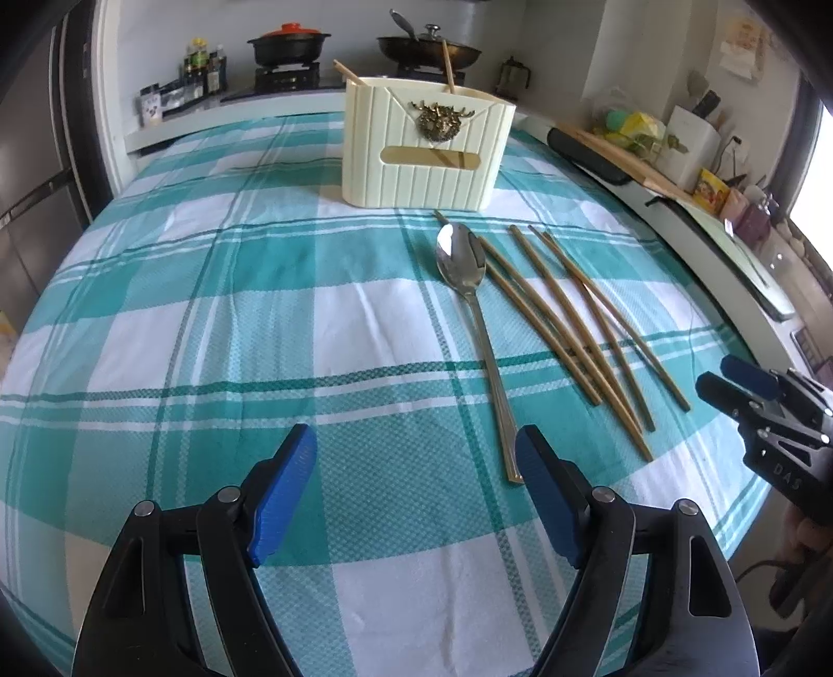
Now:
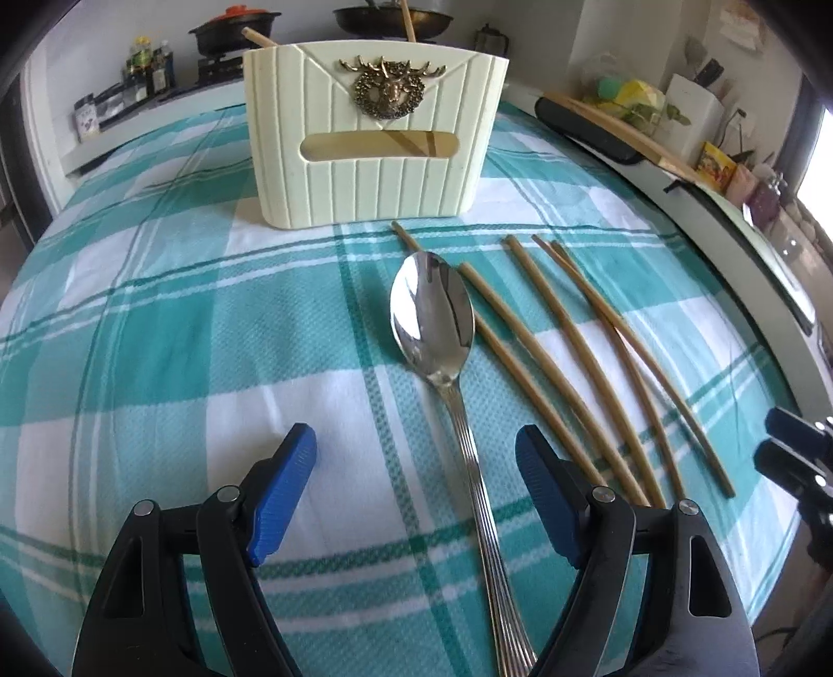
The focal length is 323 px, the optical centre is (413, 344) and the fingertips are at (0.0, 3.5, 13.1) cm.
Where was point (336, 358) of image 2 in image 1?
[401, 273]
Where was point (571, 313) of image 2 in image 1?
[552, 272]
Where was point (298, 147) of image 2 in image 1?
[379, 154]
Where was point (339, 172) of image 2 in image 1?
[403, 172]
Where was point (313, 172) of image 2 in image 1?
[386, 171]
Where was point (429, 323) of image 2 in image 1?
[459, 259]
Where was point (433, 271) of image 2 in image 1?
[462, 232]
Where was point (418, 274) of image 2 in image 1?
[453, 233]
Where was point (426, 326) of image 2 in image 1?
[457, 260]
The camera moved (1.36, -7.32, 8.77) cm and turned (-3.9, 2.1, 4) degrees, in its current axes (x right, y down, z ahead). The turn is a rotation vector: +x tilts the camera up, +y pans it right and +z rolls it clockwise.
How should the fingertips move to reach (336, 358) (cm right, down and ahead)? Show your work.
In image 1: (401, 273)
Lens distortion: small
Corrected for the turn = (401, 273) rotated by (3.9, -2.1, -4) degrees = (383, 251)
Parallax in y = 251 − 358 = -107 px
Pixels from centre = 251 − 344 = -93 px
Depth = (focal length × move down − pixels from centre × move ahead) / parallax = (323 × (-7.32) − (-93) × 8.77) / (-107) = (-2364.36 − (-815.61)) / (-107) = -1548.75 / (-107) = 14.5 cm
Right of the camera = (x − centre x) × depth / focal length = (336 − 413) × 14.5 / 323 = -3.5 cm
Down from the camera = (y − centre y) × depth / focal length = (358 − 344) × 14.5 / 323 = 0.6 cm
From the fingertips = (right, down, depth) − fingertips = (-3.5, 0.6, 14.5) − (0.0, 3.5, 13.1) = (-3.5, -2.9, 1.4) cm
If I closed now, would that point be between the fingertips? no
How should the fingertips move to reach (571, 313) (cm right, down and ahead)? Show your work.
In image 1: (552, 272)
Lens distortion: too large to triangulate
Depth ≈ 18.2 cm
Right of the camera ≈ 9.8 cm
Down from the camera ≈ -2.0 cm
From the fingertips = (right, down, depth) − fingertips = (9.8, -2.0, 18.2) − (0.0, 3.5, 13.1) = (9.8, -5.5, 5.1) cm
If I closed now, would that point be between the fingertips? no
